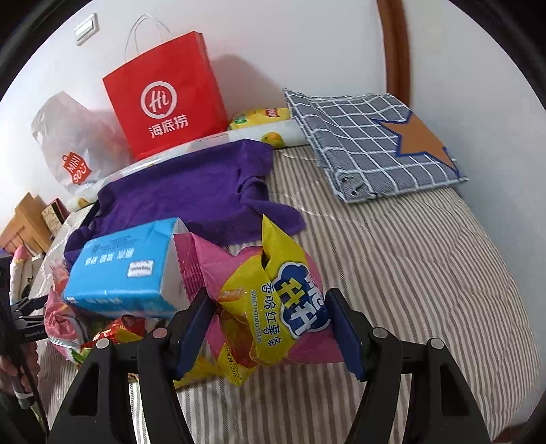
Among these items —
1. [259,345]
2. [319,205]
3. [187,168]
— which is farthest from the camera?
[187,168]

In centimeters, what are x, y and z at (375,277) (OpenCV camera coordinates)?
(9.9, 3.7, 17.6)

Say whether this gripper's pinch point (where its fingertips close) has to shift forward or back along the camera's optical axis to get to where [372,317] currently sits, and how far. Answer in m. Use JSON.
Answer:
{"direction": "forward", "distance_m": 0.022}

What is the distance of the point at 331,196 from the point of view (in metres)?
0.26

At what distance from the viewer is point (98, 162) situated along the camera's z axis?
1.153 feet

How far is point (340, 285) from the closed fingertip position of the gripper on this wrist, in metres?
0.08

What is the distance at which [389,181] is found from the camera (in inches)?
8.94

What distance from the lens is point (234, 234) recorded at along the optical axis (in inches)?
8.71

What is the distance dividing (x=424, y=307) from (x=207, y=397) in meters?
0.20

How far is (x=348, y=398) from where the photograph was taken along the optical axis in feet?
0.36

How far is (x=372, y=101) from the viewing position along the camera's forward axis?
348mm

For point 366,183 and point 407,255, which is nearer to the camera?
point 407,255

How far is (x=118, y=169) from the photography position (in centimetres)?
39.6

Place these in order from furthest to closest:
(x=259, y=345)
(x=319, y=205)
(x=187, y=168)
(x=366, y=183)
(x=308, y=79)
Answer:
(x=308, y=79)
(x=187, y=168)
(x=319, y=205)
(x=366, y=183)
(x=259, y=345)

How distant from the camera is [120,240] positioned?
0.18 meters

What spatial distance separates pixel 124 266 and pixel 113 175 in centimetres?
34.9

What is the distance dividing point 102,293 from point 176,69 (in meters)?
0.39

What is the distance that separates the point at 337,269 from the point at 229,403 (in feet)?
0.49

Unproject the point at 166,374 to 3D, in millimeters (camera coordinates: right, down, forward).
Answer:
(-34, 45, 52)

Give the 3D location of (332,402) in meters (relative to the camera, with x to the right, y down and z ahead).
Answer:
(0.045, 0.119, 0.111)

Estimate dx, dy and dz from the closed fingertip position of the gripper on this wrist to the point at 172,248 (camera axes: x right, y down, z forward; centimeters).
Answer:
(-8.5, -2.7, 3.9)

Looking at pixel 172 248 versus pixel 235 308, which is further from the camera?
pixel 172 248

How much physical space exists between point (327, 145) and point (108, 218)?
40.1cm

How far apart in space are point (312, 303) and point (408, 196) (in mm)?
246

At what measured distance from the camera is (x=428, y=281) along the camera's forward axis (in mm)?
159

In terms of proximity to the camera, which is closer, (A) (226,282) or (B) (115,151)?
(A) (226,282)

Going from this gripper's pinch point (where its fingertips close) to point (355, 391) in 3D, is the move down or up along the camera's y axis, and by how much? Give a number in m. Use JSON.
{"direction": "down", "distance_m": 0.076}
